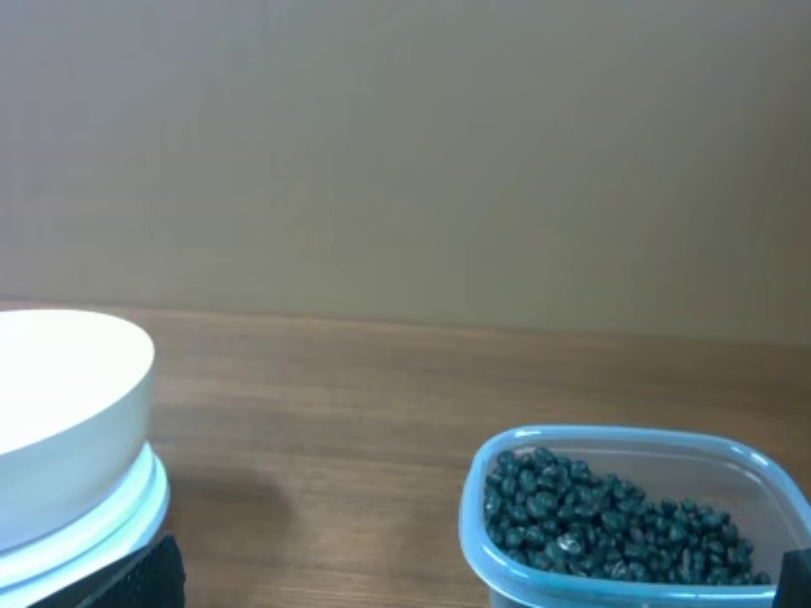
Q1. Relative to the gripper, is the white bowl at pixel x=12, y=388 on the left?
A1. yes

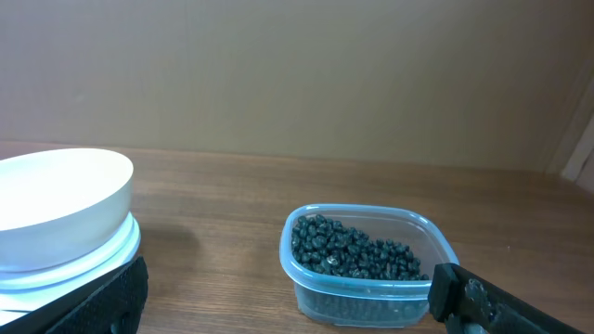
Q2. Relative to the gripper, is the white bowl at pixel x=65, y=186 on the left?
A2. yes

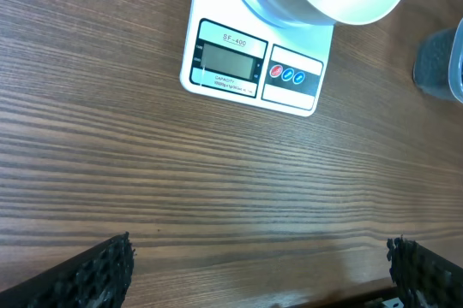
Q3. Relative to the gripper, is the white scale at pixel x=255, y=61 on the left?
A3. yes

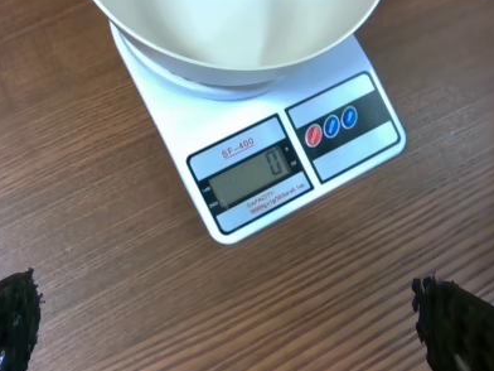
Q4. Relative to the gripper, is the white scale at pixel x=266, y=148 on the left?
A4. no

